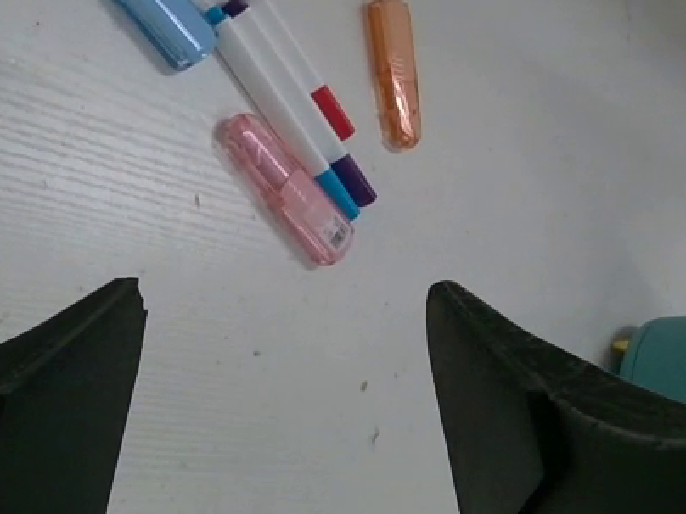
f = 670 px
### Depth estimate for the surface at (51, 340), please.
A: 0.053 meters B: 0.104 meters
B

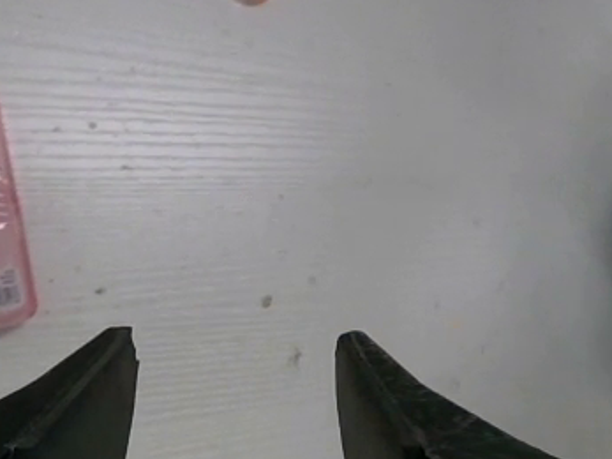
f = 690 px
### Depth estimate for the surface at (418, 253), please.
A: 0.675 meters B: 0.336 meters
B

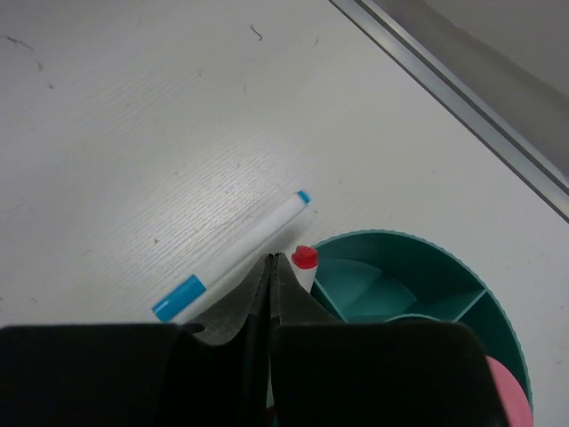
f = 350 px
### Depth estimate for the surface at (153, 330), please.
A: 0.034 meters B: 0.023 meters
A

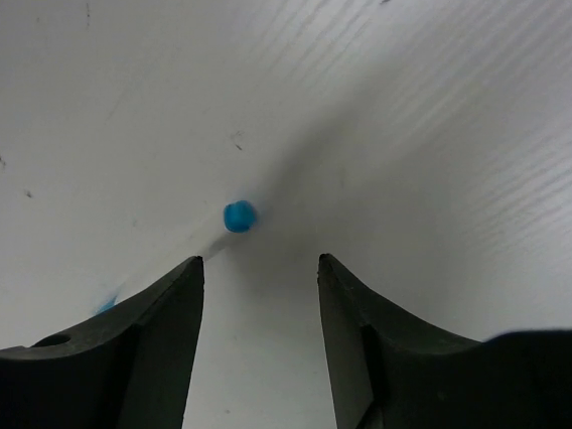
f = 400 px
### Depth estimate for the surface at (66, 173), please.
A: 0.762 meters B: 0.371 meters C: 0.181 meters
C

